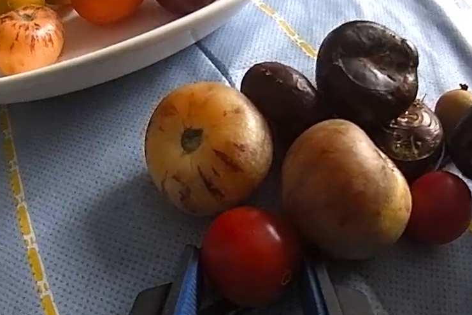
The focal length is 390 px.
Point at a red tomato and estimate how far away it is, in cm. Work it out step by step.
Pixel: (250, 254)
Edge pixels: (205, 232), (292, 279)
Span in pixels = √((292 - 205)² + (279 - 232)²) = 99 px
Physical span ≈ 2.9 cm
Depth = focal length × physical span / span in pixels = 390 × 2.9 / 99 = 11.4 cm
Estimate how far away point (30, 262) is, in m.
0.128
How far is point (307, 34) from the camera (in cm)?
20.9
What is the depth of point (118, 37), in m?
0.190
